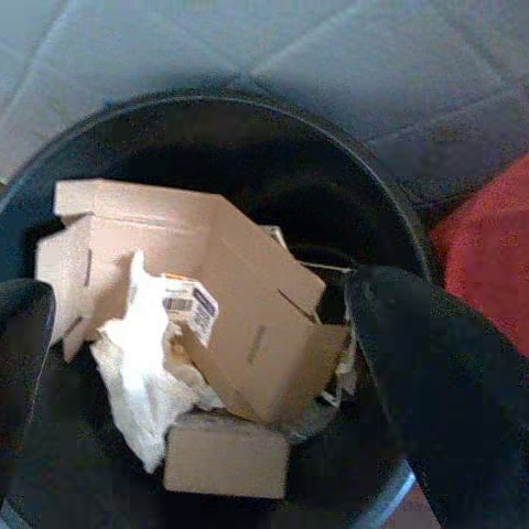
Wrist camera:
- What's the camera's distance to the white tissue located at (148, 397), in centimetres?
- 33.9 centimetres
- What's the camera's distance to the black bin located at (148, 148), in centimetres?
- 32.8 centimetres
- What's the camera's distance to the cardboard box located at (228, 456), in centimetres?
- 29.8 centimetres
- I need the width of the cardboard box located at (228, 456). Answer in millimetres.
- 51 millimetres
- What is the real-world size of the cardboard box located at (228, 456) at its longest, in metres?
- 0.080 metres
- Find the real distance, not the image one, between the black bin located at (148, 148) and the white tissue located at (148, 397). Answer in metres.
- 0.188 metres
